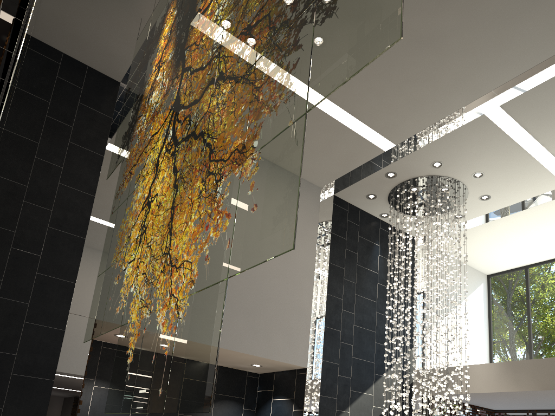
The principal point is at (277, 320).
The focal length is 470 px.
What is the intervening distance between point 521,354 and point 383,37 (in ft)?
32.2

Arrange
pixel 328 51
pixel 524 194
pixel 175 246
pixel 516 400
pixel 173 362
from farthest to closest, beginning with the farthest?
pixel 516 400, pixel 524 194, pixel 175 246, pixel 173 362, pixel 328 51

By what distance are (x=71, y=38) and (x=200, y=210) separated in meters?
4.57

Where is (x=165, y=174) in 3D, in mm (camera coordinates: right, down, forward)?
(-730, -954, 3049)

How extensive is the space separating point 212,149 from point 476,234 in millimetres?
7888

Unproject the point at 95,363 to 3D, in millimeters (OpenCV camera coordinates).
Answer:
(-2565, 605, 6573)

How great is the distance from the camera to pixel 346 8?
5.67 ft

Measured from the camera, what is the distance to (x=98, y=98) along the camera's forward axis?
19.2ft

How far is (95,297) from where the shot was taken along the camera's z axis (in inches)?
149

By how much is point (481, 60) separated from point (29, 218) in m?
5.32

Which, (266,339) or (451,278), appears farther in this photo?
(451,278)

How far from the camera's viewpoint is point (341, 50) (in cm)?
169

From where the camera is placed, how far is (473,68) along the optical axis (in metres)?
5.34

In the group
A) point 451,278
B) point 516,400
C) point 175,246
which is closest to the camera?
point 175,246

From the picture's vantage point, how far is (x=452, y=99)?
5.82 meters

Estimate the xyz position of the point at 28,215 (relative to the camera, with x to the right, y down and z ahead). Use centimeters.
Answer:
(-274, -116, 515)

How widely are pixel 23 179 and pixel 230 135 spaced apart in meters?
3.89

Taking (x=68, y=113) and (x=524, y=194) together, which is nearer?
(x=68, y=113)

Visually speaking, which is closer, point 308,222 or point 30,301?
point 30,301

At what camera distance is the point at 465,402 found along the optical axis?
30.4ft

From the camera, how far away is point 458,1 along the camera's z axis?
4.59m

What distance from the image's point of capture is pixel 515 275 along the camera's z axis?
34.2ft

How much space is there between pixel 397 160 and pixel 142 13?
3966 millimetres
